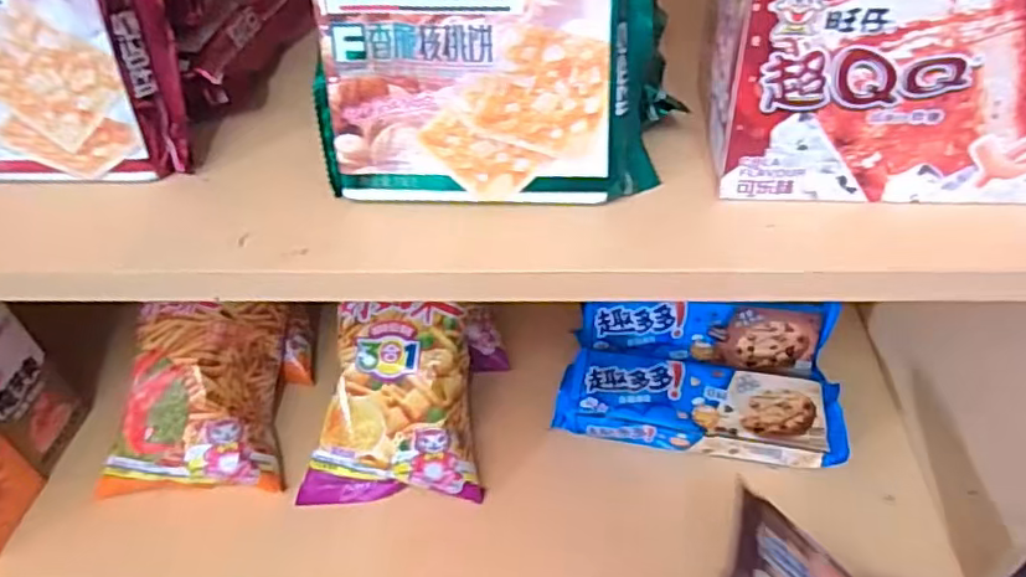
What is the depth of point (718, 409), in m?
0.56
